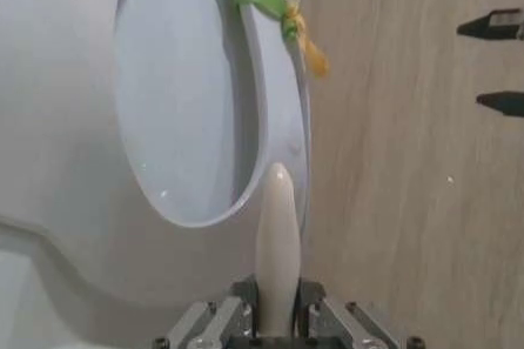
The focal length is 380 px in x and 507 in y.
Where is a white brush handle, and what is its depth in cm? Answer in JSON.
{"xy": [280, 246], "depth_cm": 17.9}
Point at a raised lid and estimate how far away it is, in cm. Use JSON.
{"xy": [35, 111], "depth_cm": 28.7}
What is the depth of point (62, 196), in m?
0.312
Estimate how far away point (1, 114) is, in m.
0.274
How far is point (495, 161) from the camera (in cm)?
66.4
